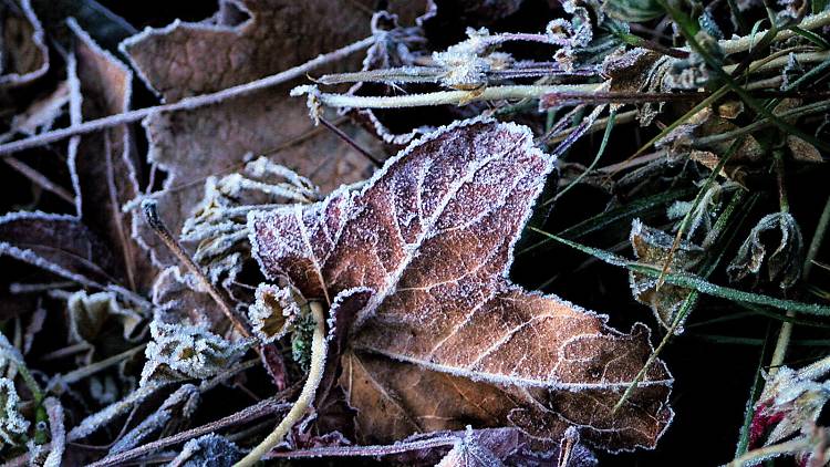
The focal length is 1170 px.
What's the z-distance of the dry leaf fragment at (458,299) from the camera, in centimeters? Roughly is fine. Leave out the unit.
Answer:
20
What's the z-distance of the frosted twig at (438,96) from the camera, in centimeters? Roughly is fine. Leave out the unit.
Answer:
20
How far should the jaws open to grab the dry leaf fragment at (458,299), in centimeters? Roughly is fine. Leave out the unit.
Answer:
6
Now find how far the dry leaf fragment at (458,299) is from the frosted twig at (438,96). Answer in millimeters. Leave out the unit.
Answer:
34
